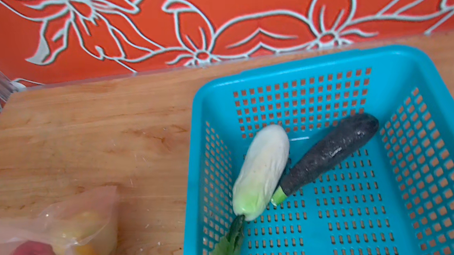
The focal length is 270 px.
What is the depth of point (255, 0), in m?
0.438
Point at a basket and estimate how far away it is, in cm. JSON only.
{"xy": [401, 235], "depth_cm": 30.3}
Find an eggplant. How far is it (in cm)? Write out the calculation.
Position in the image: (356, 129)
Edges: (275, 190), (373, 116)
Size in the image = √((373 - 275)² + (190 - 116)²) = 123 px
True size ≈ 15.0 cm
Distance from the camera = focal length · true size / size in the image = 270 · 15.0 / 123 = 32.9 cm
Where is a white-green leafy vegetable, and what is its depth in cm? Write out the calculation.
Position in the image: (266, 159)
Edges: (244, 215), (279, 125)
Size in the image = √((279 - 244)² + (215 - 125)²) = 97 px
True size ≈ 12.3 cm
Distance from the camera = focal length · true size / size in the image = 270 · 12.3 / 97 = 34.2 cm
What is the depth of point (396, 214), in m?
0.314
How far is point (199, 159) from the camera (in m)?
0.295
